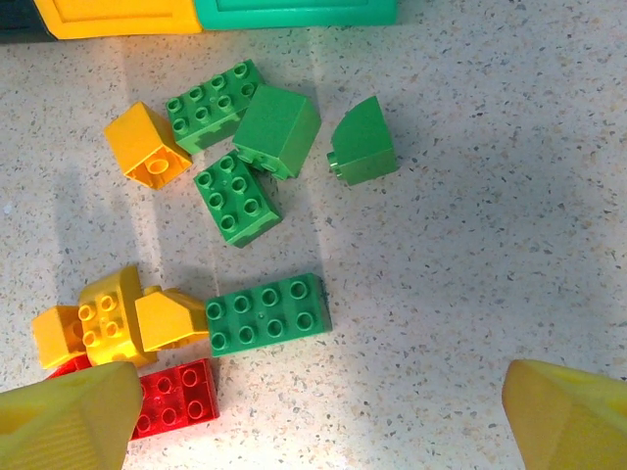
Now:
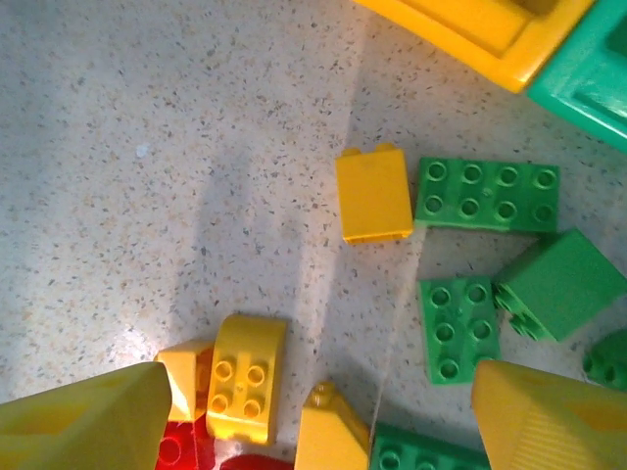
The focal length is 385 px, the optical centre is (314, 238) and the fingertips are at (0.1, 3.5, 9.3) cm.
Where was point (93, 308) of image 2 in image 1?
[5, 336]
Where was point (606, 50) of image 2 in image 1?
out of view
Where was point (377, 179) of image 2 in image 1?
[131, 127]
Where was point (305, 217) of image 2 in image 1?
[124, 189]
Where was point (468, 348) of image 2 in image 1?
[239, 202]
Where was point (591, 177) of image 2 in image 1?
[293, 59]
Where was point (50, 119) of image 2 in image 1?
out of view
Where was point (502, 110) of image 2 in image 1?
[221, 52]
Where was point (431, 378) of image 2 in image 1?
[222, 237]
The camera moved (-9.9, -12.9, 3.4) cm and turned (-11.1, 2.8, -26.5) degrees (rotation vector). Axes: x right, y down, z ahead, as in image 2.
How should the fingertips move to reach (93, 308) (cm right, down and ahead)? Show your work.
Match in image 1: (5, 336)
Lens distortion: small
Without the rotation = (5, 336) rotated by (11.1, -2.8, 26.5) degrees = (-23, 106)
Disparity in y = 106 - 308 = -202 px
Pixels from centre = 106 - 238 = -132 px
Depth = (focal length × move down - pixels from centre × move ahead) / disparity = (385 × (-12.9) - (-132) × 3.4) / (-202) = (-4966.5 - (-448.8)) / (-202) = -4517.7 / (-202) = 22.4 cm
Right of the camera = (x - centre x) × depth / focal length = (93 - 314) × 22.4 / 385 = -12.9 cm
Down from the camera = (y - centre y) × depth / focal length = (308 - 238) × 22.4 / 385 = 4.1 cm
From the fingertips = (right, down, depth) - fingertips = (-12.9, 4.1, 22.4) - (0.1, 3.5, 9.3) = (-13.0, 0.6, 13.1) cm
Is that point where the fingertips would close? no
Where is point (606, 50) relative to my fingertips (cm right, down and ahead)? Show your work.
Match in image 1: out of view, so can't triangulate
Depth by eye ≈ 14.7 cm
Right of the camera ≈ 11.3 cm
Down from the camera ≈ -7.3 cm
From the fingertips = (right, down, depth) - fingertips = (11.3, -7.3, 14.7) - (0.1, 3.5, 9.3) = (11.2, -10.8, 5.4) cm
Is that point where the fingertips would close? no
